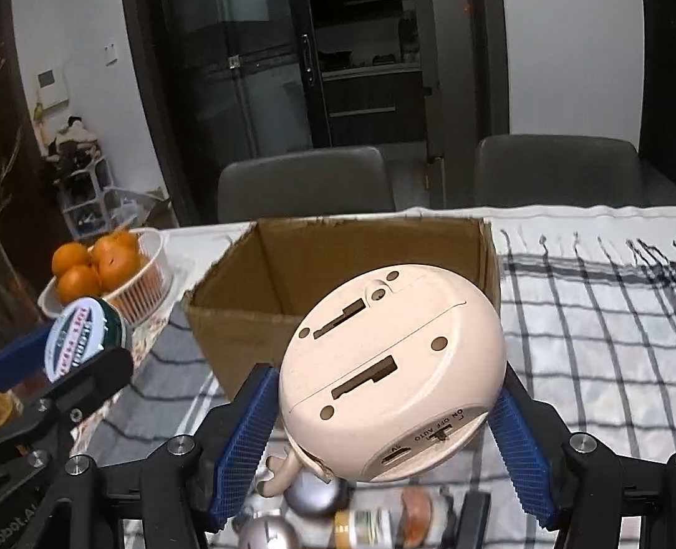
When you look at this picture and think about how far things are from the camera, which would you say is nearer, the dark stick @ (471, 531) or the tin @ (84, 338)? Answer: Pretty sure it's the tin.
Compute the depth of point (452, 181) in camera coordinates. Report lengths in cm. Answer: Around 168.6 cm.
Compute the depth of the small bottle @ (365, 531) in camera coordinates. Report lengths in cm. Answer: It's about 22.0 cm away.
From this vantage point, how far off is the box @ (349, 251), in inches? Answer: I'd estimate 14.8 in.
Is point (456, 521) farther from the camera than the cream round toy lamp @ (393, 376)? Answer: Yes
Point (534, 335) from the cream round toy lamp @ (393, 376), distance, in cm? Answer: Best guess: 35.7 cm.
